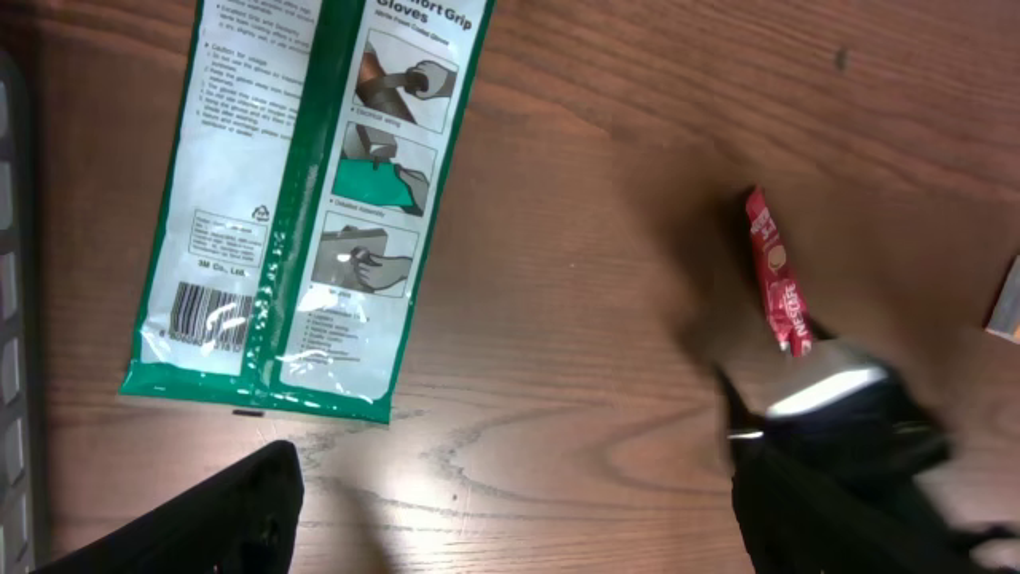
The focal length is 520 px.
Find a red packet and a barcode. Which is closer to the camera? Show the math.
Red packet: at (781, 292), depth: about 36.8 cm
Barcode: at (211, 313), depth: about 26.6 cm
Compare the depths: 26.6 < 36.8
Answer: barcode
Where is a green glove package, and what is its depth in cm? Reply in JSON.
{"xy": [327, 80], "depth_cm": 26.1}
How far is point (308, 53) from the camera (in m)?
0.26
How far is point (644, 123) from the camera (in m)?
0.33
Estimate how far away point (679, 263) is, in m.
0.36
